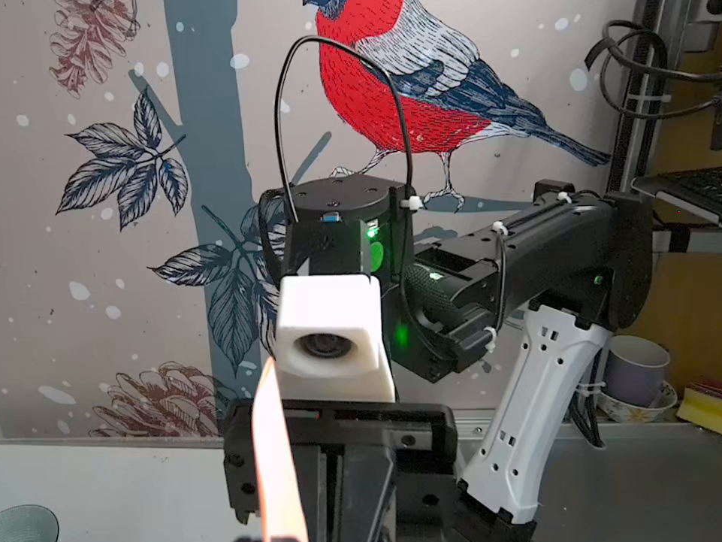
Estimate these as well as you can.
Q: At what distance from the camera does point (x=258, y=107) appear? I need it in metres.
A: 0.677 metres
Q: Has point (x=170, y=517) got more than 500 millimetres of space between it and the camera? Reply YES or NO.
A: YES
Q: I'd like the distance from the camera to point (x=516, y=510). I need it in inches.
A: 20.6 inches
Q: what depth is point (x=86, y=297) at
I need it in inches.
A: 29.4 inches
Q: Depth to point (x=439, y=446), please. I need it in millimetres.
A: 225 millimetres
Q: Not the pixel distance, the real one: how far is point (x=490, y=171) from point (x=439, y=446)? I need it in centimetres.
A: 58.4 centimetres
